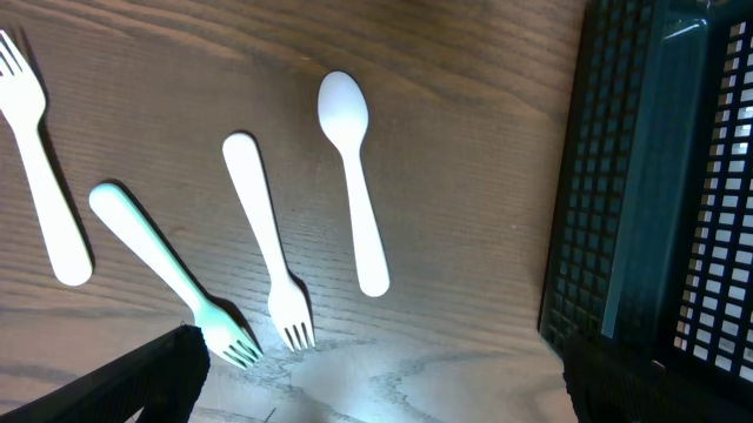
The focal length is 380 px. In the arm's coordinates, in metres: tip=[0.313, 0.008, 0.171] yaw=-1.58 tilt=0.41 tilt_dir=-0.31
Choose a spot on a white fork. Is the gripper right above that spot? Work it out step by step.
White fork: at (288, 307)
Spot straight below the gripper: (344, 242)
Error right in the image ≈ -0.040 m
Error up in the image ≈ -0.046 m
Image right, in the arm's axes = (cos(yaw), sin(yaw)) = (cos(-1.58), sin(-1.58)) = (-0.009, -1.000)
Image up, in the arm's axes = (-sin(yaw), cos(yaw)) = (1.000, -0.009)
Move = error right * image right + error up * image up = -0.040 * (-0.009, -1.000) + (-0.046) * (1.000, -0.009) = (-0.046, 0.040) m
New position = tip + move = (0.313, 0.008) + (-0.046, 0.040) = (0.267, 0.048) m
Distance to move = sqrt((-0.046)^2 + 0.040^2) = 0.061 m
Lined up (within 0.02 m)? 0.061 >= 0.02, so no
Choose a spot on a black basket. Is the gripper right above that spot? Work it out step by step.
Black basket: at (650, 268)
Spot straight below the gripper: (344, 242)
Error right in the image ≈ 0.241 m
Error up in the image ≈ -0.021 m
Image right, in the arm's axes = (cos(yaw), sin(yaw)) = (cos(-1.58), sin(-1.58)) = (-0.009, -1.000)
Image up, in the arm's axes = (-sin(yaw), cos(yaw)) = (1.000, -0.009)
Move = error right * image right + error up * image up = 0.241 * (-0.009, -1.000) + (-0.021) * (1.000, -0.009) = (-0.023, -0.241) m
New position = tip + move = (0.313, 0.008) + (-0.023, -0.241) = (0.290, -0.233) m
Distance to move = sqrt((-0.023)^2 + (-0.241)^2) = 0.242 m
Lined up (within 0.02 m)? 0.242 >= 0.02, so no
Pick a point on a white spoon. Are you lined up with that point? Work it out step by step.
White spoon: at (344, 113)
Spot straight below the gripper: (344, 242)
Error right in the image ≈ -0.002 m
Error up in the image ≈ 0.090 m
Image right, in the arm's axes = (cos(yaw), sin(yaw)) = (cos(-1.58), sin(-1.58)) = (-0.009, -1.000)
Image up, in the arm's axes = (-sin(yaw), cos(yaw)) = (1.000, -0.009)
Move = error right * image right + error up * image up = -0.002 * (-0.009, -1.000) + 0.090 * (1.000, -0.009) = (0.090, 0.001) m
New position = tip + move = (0.313, 0.008) + (0.090, 0.001) = (0.403, 0.009) m
Distance to move = sqrt(0.090^2 + 0.001^2) = 0.090 m
Lined up (within 0.02 m)? 0.090 >= 0.02, so no
